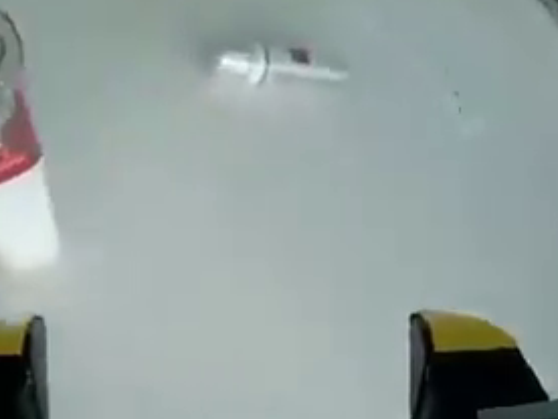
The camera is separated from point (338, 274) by 12 inches.
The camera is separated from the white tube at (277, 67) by 13 inches.
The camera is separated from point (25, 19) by 12 inches.
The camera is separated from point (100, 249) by 10 inches.
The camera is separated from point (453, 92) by 18 inches.
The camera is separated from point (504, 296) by 14 inches.
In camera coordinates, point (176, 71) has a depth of 13 inches.
